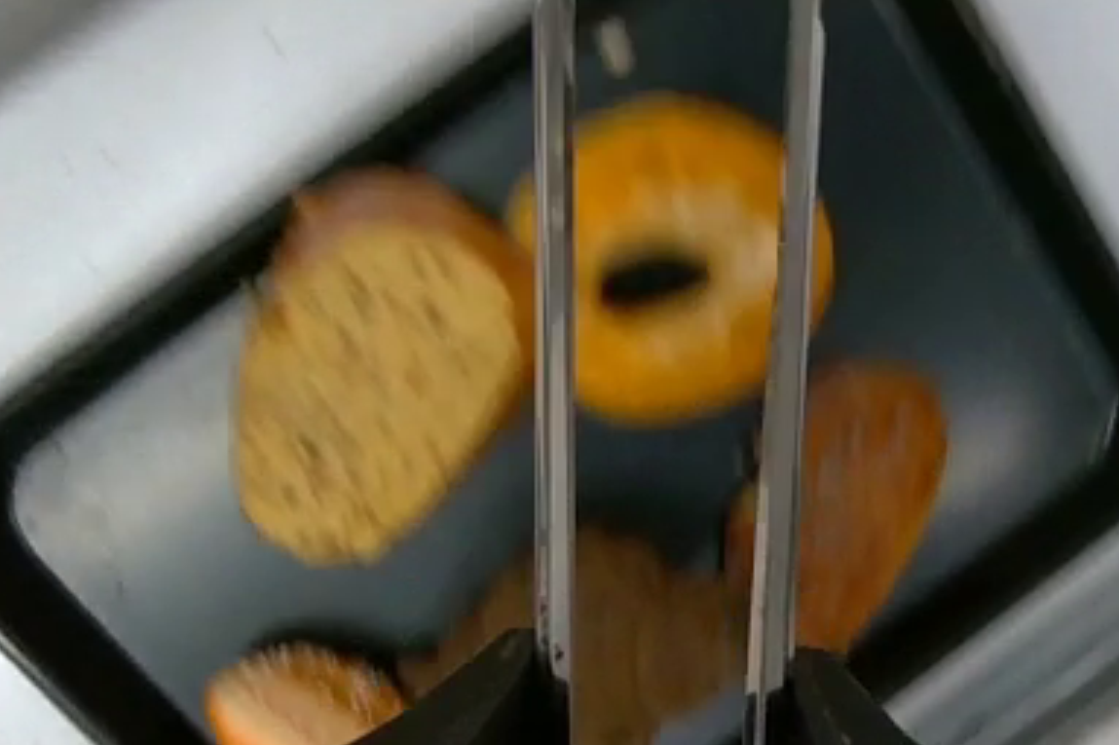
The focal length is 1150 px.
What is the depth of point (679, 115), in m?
0.313
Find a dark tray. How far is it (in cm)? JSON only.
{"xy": [86, 530], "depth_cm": 34.0}
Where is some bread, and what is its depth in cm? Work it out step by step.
Position in the image: (387, 360)
Edges: (317, 562), (445, 192)
Size in the image = √((445 - 317)² + (562 - 192)²) = 392 px
Actual size ≈ 11.0 cm
Depth = focal length × actual size / size in the image = 1150 × 11.0 / 392 = 32.3 cm
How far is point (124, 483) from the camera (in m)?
0.340
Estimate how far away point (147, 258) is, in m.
0.328
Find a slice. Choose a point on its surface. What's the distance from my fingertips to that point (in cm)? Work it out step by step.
Where the fingertips would meet: pixel (660, 662), depth ≈ 14.9 cm
Slice: pixel (287, 705), depth ≈ 32.0 cm
Forward = object depth - fingertip depth = 32.0 - 14.9 = 17.1 cm
Right of the fingertips ≈ -11.1 cm
Down from the fingertips ≈ 3.1 cm
Distance = √(forward² + right² + down²) = √(17.1² + (-11.1)² + 3.1²) = 20.6 cm
